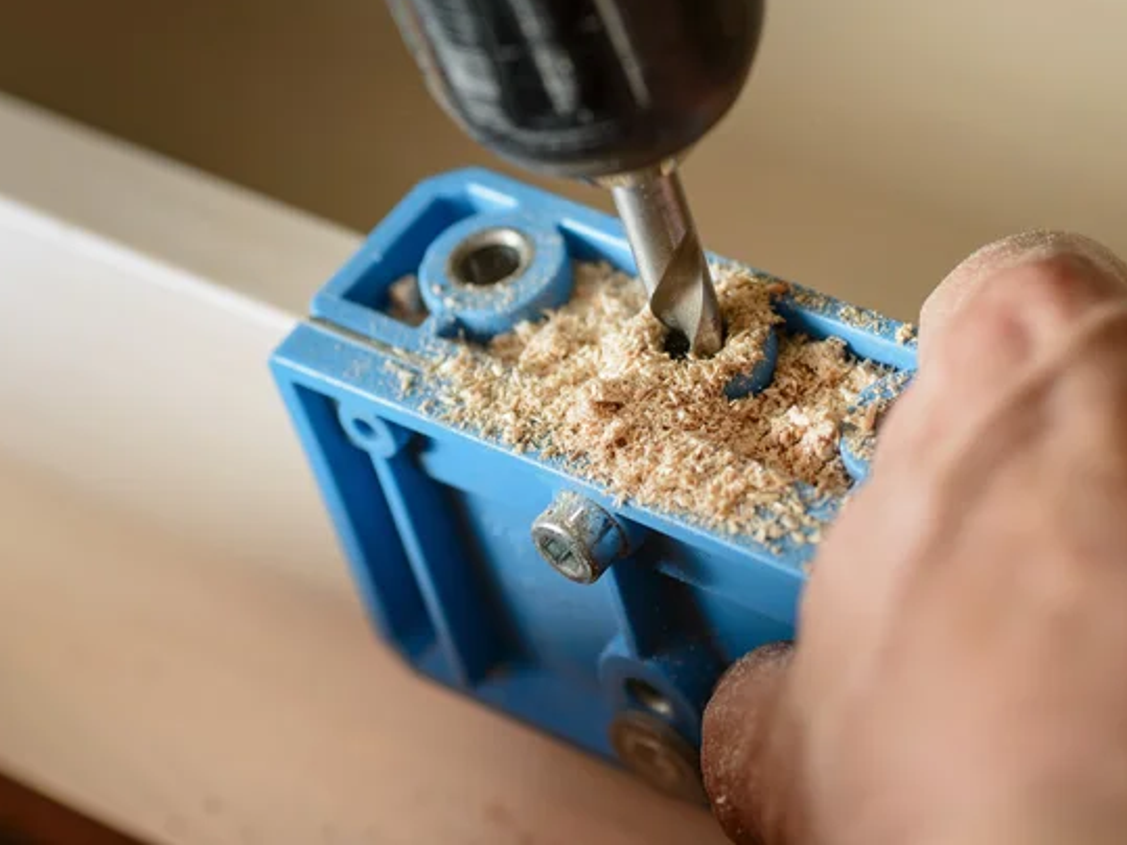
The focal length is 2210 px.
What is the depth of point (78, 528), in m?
0.32
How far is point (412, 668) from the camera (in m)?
0.30
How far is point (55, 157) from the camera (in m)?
0.27
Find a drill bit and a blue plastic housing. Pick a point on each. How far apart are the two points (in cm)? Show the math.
Drill bit: at (670, 258), depth ≈ 22.3 cm
Blue plastic housing: at (492, 496), depth ≈ 24.2 cm
Offset in the image plane ≈ 3.1 cm
Depth offset = 24.2 − 22.3 = 1.9 cm
Total distance = √(offset in the image plane² + depth offset²) = √(3.1² + 1.9²) = 3.6 cm
